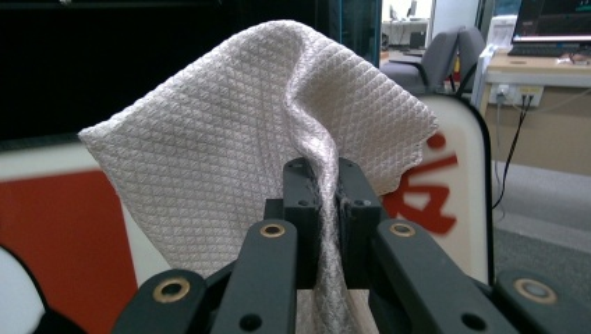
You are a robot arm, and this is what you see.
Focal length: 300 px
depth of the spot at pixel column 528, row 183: 169.3 centimeters
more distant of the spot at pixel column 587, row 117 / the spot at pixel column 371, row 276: the spot at pixel column 587, row 117
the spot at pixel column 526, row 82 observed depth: 113.2 centimeters
